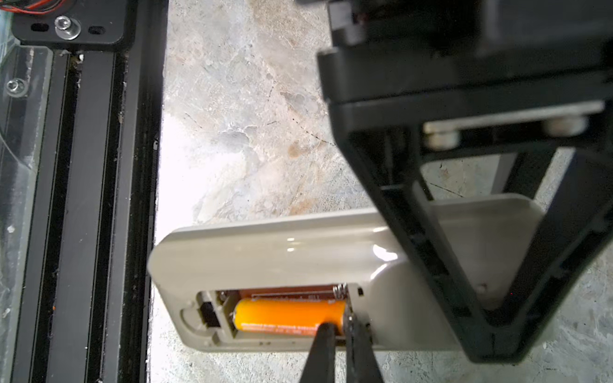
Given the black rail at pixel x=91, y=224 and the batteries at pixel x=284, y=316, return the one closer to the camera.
batteries
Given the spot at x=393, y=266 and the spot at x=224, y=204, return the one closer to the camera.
spot at x=393, y=266
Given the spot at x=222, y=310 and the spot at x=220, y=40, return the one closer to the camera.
spot at x=222, y=310
